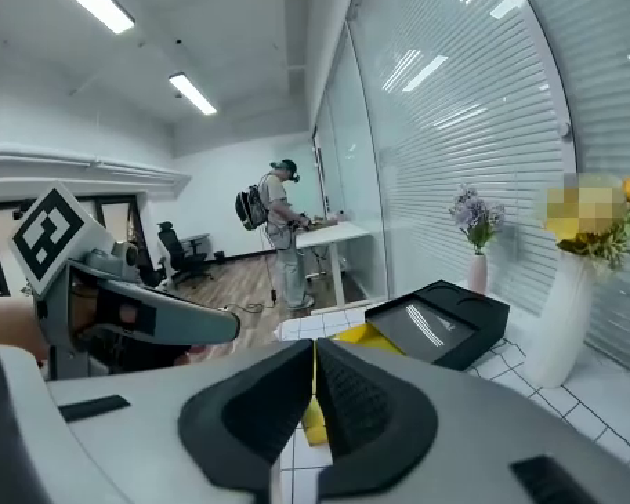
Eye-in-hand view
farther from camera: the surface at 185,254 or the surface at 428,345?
The surface at 185,254.
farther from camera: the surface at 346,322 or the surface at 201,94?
The surface at 201,94.
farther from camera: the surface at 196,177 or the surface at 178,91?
The surface at 196,177.
